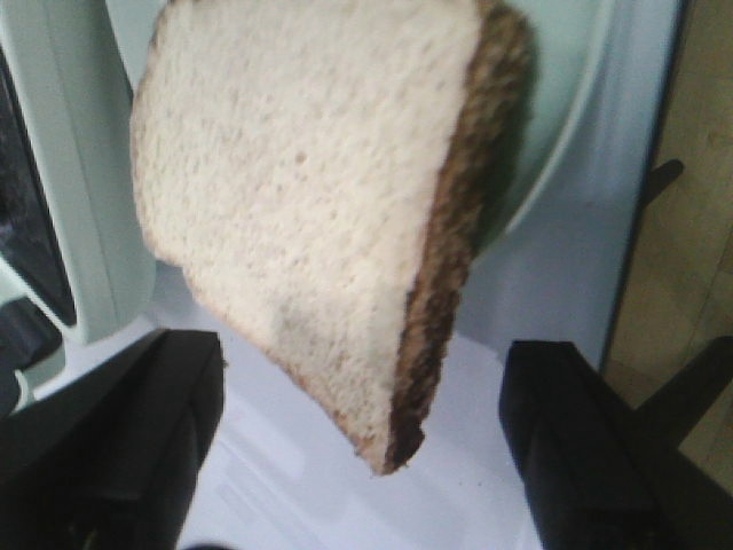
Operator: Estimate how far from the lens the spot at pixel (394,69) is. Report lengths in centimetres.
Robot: Around 11.7 centimetres.
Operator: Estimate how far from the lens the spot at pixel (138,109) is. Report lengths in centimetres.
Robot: Around 19.5 centimetres.
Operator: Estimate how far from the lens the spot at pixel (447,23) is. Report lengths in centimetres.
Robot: Around 10.5 centimetres.
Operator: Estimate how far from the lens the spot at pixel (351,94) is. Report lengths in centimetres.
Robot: Around 12.8 centimetres.
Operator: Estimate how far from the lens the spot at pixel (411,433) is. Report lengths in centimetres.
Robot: Around 13.1 centimetres.
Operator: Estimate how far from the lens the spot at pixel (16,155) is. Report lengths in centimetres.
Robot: Around 22.9 centimetres.
